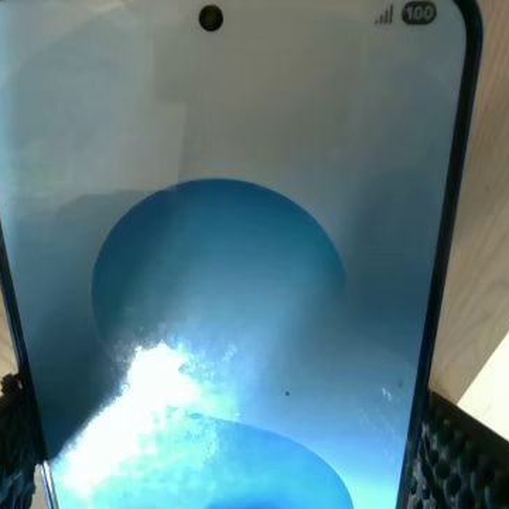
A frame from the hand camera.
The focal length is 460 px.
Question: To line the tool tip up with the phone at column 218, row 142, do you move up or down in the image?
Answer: up

